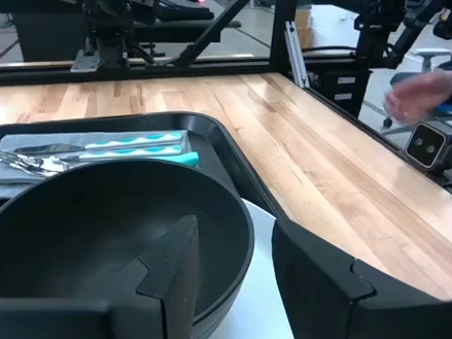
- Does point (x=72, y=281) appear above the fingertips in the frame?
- no
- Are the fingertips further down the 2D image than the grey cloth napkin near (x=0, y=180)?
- yes
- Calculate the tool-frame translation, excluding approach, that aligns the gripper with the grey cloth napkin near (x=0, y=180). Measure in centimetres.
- 22.5 centimetres to the left and 7.1 centimetres down
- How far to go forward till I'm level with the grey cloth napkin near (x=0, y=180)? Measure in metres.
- 0.224 metres
